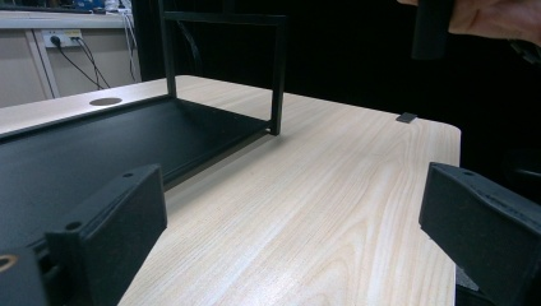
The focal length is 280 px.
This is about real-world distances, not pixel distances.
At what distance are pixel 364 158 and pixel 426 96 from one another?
72.5cm

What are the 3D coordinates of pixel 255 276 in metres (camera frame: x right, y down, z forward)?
(-0.009, 0.074, 0.166)

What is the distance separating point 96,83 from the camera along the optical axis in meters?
1.569

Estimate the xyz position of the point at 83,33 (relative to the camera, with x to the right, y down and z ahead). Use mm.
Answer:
(-989, -632, 1451)

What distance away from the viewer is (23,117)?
0.391 metres

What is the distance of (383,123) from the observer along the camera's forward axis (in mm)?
439

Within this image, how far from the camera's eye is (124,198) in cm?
7.2

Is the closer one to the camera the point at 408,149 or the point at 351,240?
the point at 351,240

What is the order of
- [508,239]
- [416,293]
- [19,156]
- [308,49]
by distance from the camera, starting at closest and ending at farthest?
1. [508,239]
2. [416,293]
3. [19,156]
4. [308,49]

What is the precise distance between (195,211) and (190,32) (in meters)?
1.381

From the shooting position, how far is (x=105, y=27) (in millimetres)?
1514

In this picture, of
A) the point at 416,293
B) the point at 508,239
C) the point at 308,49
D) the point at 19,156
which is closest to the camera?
the point at 508,239

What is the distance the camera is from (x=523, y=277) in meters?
0.062

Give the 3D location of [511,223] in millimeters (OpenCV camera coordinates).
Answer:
(57, 17, 66)

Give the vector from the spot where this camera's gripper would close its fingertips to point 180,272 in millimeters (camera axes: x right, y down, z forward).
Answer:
(-64, 64, 53)

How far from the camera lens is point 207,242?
7.42 inches

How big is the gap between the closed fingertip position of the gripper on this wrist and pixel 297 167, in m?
0.179

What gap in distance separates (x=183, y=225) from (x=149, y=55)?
1349 millimetres

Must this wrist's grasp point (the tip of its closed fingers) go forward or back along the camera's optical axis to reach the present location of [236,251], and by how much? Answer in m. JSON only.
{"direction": "forward", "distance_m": 0.069}

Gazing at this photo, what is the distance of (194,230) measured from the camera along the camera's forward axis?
199 millimetres

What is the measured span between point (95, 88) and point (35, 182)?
161.3 centimetres

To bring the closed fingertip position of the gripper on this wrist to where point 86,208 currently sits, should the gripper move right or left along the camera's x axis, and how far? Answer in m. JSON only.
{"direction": "left", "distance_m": 0.054}

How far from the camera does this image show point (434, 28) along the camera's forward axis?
0.214m

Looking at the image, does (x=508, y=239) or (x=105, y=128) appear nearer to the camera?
(x=508, y=239)

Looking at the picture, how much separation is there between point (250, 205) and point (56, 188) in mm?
158

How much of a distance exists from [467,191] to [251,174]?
0.211 meters

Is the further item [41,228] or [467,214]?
[41,228]
